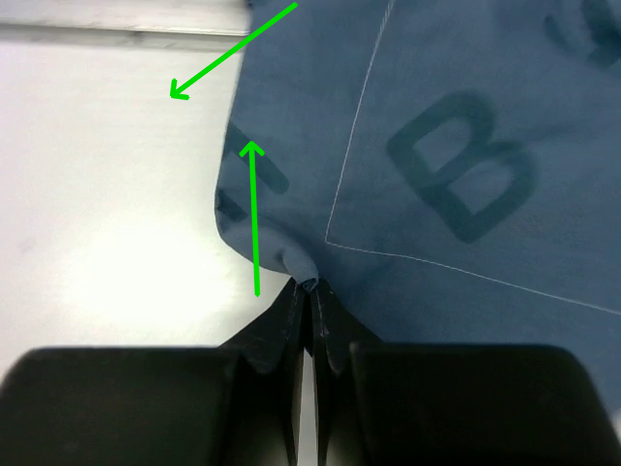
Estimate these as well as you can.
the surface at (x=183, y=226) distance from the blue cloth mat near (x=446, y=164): 0.119 m.
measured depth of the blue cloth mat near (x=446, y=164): 0.168 m.
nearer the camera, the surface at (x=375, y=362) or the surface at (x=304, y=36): The surface at (x=375, y=362).
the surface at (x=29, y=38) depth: 0.175 m.
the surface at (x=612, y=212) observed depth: 0.161 m.
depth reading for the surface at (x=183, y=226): 0.167 m.
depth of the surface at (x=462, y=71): 0.170 m.
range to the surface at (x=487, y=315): 0.159 m.
